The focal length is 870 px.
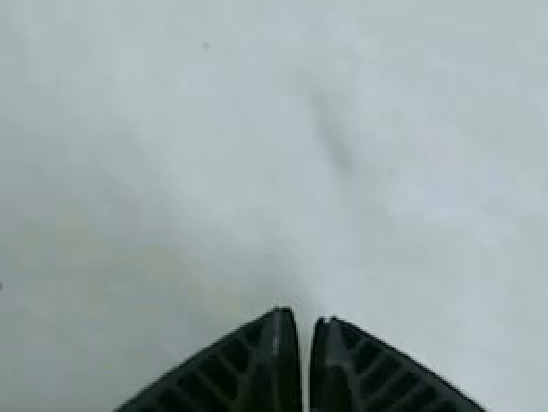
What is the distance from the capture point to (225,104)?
0.122m

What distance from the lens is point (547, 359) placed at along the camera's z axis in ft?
0.446

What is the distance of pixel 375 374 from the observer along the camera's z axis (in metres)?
0.112

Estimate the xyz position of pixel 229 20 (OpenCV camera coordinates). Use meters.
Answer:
(-0.006, -0.025, 0.120)

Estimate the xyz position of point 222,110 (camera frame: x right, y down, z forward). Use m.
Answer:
(-0.007, -0.013, 0.123)

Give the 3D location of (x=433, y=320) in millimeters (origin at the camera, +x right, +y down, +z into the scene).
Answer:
(25, 18, 134)

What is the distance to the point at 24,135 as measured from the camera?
0.407ft

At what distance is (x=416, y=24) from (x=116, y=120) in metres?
0.044

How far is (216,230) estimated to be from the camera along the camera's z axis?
129mm

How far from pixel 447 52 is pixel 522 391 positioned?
5.6cm

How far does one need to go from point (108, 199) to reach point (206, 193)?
0.014 m

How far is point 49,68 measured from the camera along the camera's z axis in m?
0.120

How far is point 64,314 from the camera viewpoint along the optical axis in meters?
0.132

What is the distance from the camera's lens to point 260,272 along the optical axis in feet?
0.432

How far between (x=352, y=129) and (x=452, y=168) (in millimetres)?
16

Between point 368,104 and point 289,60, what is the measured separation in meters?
0.013

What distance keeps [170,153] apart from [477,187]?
0.045m

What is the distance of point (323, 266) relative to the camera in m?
0.132
